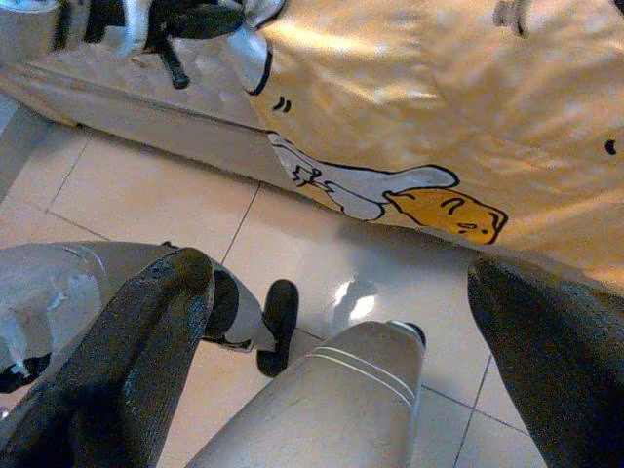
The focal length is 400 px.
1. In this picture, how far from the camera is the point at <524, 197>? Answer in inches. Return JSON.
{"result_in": 15.8}
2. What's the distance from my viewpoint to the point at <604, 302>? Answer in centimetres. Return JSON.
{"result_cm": 7.0}
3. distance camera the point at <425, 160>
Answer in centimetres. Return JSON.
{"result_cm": 40.2}
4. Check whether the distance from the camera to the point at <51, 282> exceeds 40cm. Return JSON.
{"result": false}
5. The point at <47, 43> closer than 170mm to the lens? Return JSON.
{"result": false}
